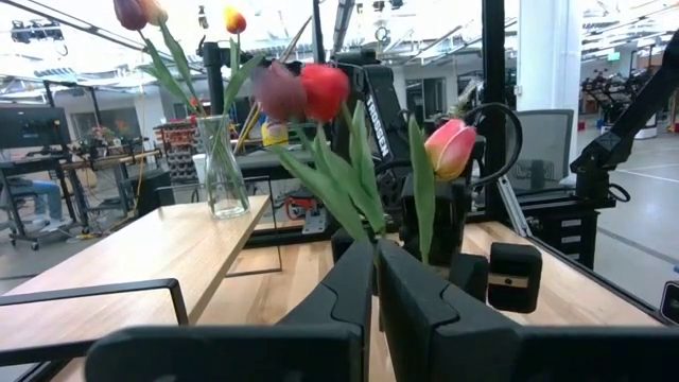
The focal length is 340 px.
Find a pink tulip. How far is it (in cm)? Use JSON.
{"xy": [451, 149], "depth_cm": 28.5}
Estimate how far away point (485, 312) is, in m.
0.062
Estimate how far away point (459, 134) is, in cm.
28.7
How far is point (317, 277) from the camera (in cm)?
60.3
